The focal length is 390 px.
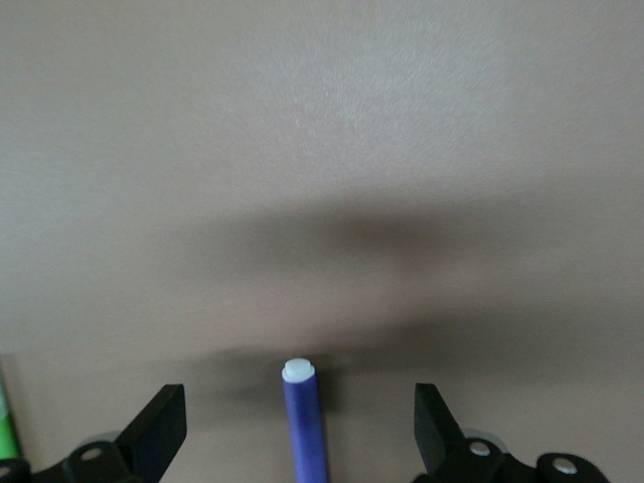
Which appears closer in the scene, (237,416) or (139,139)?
(139,139)

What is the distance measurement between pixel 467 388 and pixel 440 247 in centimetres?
6.8

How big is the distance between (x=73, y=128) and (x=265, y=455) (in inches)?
7.11

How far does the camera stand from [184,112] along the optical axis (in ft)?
0.537

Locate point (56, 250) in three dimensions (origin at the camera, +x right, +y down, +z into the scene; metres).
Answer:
(-0.130, 0.002, 0.187)

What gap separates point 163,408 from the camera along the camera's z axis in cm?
13.1

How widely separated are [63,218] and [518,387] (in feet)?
0.733

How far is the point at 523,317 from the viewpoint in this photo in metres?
0.165

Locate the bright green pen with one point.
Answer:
[6,428]

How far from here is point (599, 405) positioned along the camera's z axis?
17.0cm

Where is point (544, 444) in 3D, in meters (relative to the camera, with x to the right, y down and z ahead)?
(0.101, 0.091, 0.177)

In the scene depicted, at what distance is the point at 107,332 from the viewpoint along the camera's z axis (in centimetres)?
19.4

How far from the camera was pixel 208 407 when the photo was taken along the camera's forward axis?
19.6 cm

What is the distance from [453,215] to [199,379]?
0.143 meters

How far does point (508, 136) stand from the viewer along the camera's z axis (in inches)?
5.90

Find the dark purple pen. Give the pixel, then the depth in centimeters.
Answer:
(305,428), 17.5 centimeters

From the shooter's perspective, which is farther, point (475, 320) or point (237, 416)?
point (237, 416)

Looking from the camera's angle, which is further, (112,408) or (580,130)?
(112,408)

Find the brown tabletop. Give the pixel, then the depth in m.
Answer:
(332, 121), 0.157 m

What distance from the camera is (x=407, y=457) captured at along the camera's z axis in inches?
7.39
